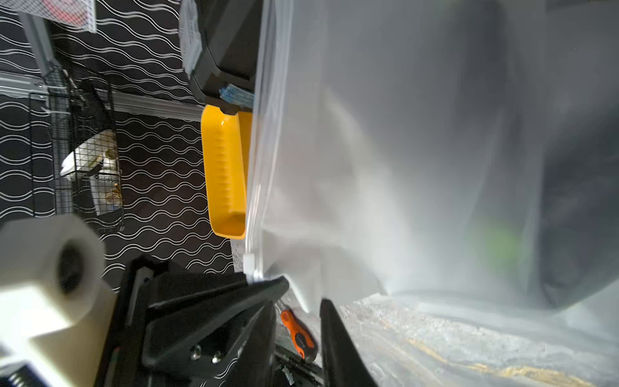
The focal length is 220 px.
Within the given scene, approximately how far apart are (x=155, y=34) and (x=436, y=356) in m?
0.78

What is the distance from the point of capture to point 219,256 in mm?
759

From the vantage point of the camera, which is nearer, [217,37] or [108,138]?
[217,37]

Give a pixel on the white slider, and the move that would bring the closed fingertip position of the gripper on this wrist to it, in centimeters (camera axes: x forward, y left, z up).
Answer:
(250,263), offset (3.8, 3.1, 0.8)

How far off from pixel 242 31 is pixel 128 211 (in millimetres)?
611

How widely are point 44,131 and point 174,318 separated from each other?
752mm

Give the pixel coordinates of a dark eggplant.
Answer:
(575, 207)

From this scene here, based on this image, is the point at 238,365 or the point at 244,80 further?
the point at 244,80

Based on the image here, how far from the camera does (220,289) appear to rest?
0.13 m

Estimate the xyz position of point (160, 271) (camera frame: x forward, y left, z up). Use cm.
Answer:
(14.5, 9.4, -5.1)

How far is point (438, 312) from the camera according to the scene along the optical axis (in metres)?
0.27

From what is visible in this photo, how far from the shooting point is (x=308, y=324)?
18.13 inches

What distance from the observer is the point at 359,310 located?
36.1 cm

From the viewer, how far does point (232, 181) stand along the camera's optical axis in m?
0.69

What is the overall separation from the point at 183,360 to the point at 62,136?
730mm

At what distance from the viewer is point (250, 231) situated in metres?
0.13

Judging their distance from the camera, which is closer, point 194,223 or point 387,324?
point 387,324

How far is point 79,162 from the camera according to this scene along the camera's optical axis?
0.46 metres

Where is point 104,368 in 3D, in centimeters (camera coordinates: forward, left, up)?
(10.3, 9.3, -8.0)
